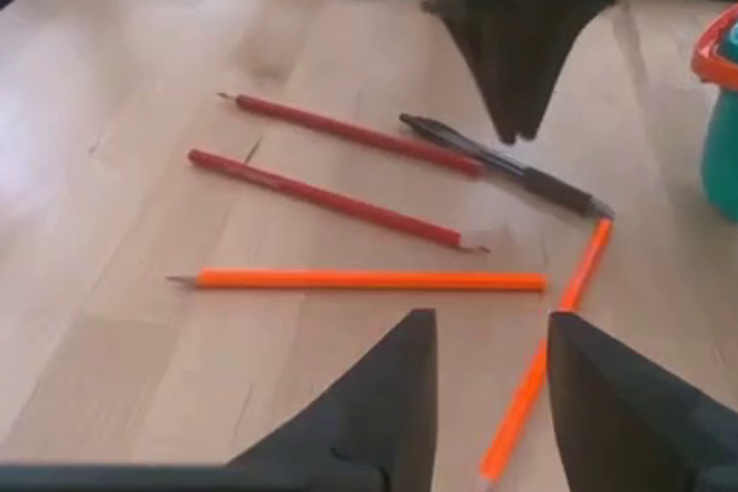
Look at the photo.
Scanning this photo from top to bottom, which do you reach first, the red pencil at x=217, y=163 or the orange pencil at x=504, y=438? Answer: the red pencil
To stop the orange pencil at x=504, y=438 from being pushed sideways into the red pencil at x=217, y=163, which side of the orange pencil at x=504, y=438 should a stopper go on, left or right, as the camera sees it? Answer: left
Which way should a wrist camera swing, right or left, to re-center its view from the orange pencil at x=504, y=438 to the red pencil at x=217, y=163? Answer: left
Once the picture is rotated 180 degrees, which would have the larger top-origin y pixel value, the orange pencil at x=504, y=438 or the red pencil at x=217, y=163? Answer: the red pencil
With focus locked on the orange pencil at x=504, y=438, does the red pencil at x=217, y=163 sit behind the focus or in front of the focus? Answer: behind the focus
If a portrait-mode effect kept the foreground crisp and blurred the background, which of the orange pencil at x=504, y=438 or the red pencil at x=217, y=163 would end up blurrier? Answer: the red pencil
